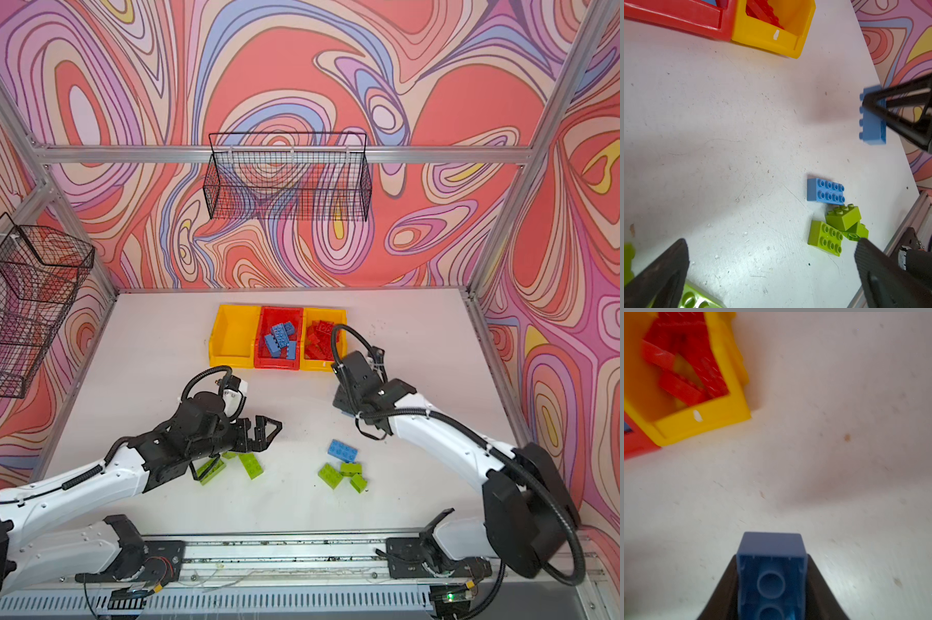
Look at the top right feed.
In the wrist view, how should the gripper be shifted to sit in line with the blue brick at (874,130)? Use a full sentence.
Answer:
To line the gripper up with the blue brick at (874,130), it should move 127 millimetres right and 14 millimetres up.
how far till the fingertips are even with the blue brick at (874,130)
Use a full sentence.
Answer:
The approach-axis offset between the TCP and the blue brick at (874,130) is 137 millimetres.
